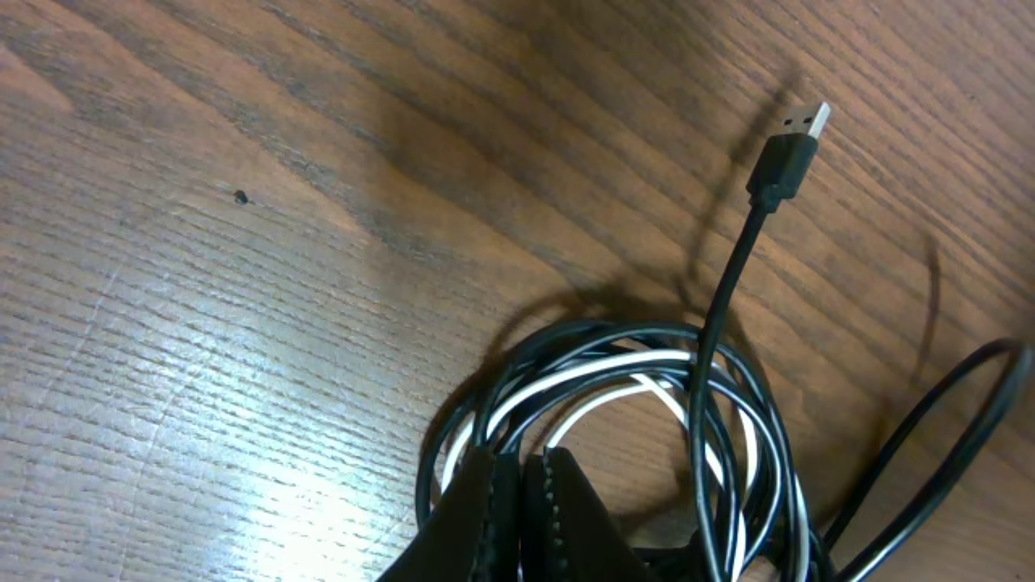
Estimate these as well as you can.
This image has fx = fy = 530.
Q: Could you tell me the width of the black USB plug near (781, 167)?
A: 0.014 meters.
Q: Report the depth value at the black USB plug near (781, 167).
A: 0.155 meters.
